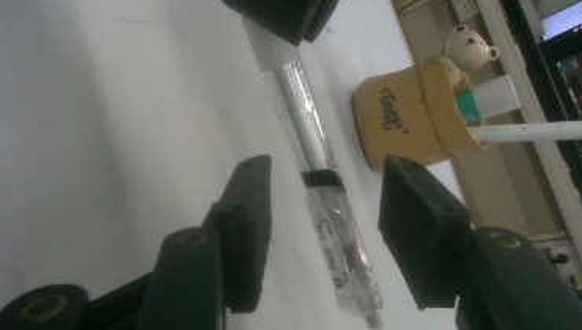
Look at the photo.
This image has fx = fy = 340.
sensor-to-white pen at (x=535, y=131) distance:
237 mm
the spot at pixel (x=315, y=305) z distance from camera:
178 mm
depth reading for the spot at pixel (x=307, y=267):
182 mm
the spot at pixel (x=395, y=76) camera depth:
254 mm
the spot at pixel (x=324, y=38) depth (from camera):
279 mm
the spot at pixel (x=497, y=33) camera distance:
1366 mm
